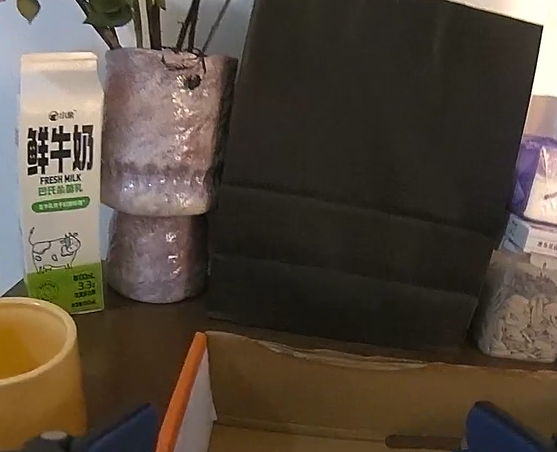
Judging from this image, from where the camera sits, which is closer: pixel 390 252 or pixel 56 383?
pixel 56 383

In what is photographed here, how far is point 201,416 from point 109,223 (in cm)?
27.4

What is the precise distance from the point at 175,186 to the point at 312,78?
152 mm

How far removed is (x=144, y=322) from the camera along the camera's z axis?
1.409 ft

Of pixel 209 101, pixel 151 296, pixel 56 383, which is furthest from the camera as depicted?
pixel 151 296

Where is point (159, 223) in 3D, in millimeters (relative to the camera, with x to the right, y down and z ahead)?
(-111, -4, 446)

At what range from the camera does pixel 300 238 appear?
0.438 meters

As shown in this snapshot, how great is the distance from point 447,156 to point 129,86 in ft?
0.923

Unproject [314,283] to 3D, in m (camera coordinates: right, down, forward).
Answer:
(0.033, 0.054, 0.446)

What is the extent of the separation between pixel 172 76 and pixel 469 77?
25.2 centimetres

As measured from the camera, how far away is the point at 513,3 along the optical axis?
45.9 cm

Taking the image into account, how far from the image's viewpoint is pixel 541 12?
457mm

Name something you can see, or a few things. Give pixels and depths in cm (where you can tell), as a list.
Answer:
- black paper bag (369,166): 41.5 cm
- milk carton (60,185): 38.1 cm
- open cardboard box (401,392): 29.7 cm
- yellow mug (6,366)
- seed jar (525,309): 42.8 cm

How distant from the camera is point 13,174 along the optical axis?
56.0cm

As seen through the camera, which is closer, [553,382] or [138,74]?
[553,382]

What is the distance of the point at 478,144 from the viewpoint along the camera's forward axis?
0.393m

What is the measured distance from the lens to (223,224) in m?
0.441

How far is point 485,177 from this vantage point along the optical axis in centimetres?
39.9
